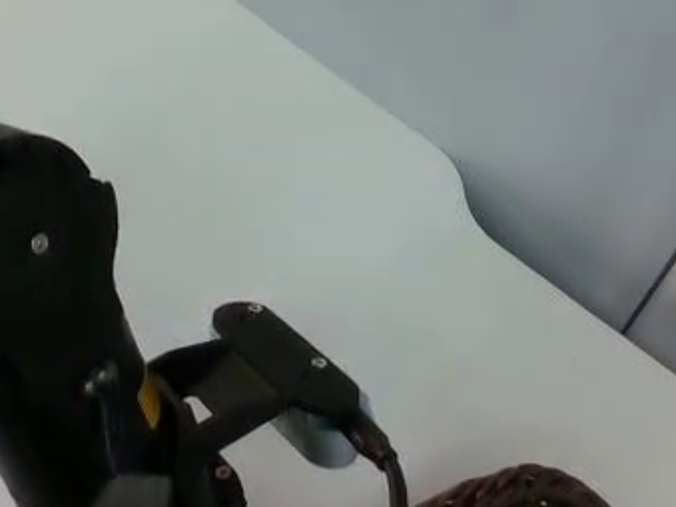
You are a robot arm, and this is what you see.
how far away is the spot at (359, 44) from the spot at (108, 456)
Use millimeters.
Approximately 402 millimeters.
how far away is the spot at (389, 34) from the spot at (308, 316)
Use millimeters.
Approximately 166 millimeters.
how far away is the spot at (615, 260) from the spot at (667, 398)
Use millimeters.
Approximately 80 millimeters.
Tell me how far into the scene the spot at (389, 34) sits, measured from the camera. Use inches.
Approximately 26.8 inches.
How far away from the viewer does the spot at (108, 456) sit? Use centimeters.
It's about 35.4 centimeters away.
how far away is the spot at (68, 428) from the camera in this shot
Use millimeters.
Roughly 343 millimeters from the viewpoint.
